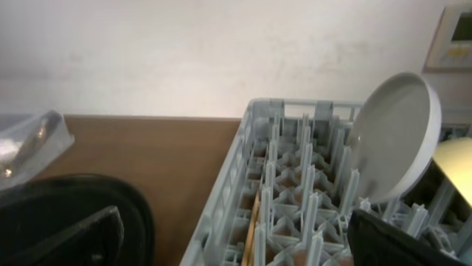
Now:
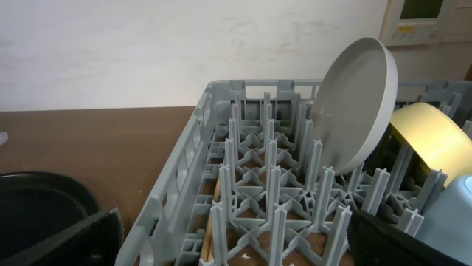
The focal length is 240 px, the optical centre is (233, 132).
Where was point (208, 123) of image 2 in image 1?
[248, 140]
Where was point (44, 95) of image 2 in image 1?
[103, 103]
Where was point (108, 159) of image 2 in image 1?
[157, 166]
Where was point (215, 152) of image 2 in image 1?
[253, 168]
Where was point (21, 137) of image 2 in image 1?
[84, 140]
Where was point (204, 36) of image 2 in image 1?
[247, 55]
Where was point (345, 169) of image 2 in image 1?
[381, 200]
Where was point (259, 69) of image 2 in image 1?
[298, 86]
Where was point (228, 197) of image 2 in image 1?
[267, 216]
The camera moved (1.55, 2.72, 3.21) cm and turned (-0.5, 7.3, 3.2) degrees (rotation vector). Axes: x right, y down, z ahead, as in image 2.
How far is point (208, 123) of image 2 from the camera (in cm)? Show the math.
Same point in image 1: (248, 140)
Lens distortion: small
With the camera's turn undone = (248, 140) rotated by (0.5, -7.3, -3.2) degrees = (218, 138)
Parallax in y = 138 − 123 = 15 px
Pixels from centre = 138 − 132 = 6 px
Depth = (focal length × move down − pixels from centre × move ahead) / parallax = (240 × 2.72 − 6 × 3.21) / 15 = (652.8 − 19.26) / 15 = 633.54 / 15 = 42.2 cm
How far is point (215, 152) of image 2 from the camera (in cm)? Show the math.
Same point in image 1: (253, 168)
Lens distortion: small
With the camera's turn undone = (253, 168) rotated by (0.5, -7.3, -3.2) degrees = (224, 165)
Parallax in y = 165 − 152 = 13 px
Pixels from centre = 165 − 132 = 33 px
Depth = (focal length × move down − pixels from centre × move ahead) / parallax = (240 × 2.72 − 33 × 3.21) / 13 = (652.8 − 105.93) / 13 = 546.87 / 13 = 42.1 cm
